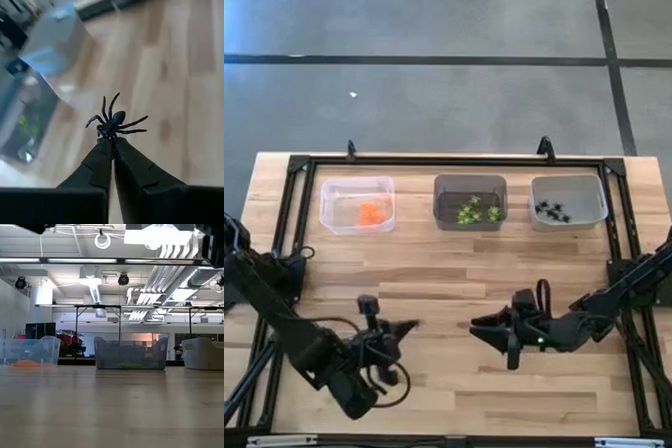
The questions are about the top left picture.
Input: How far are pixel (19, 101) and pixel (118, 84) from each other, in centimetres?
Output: 28.5 centimetres.
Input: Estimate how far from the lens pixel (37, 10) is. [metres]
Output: 4.028 metres.
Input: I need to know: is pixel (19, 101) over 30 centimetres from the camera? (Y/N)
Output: Y.
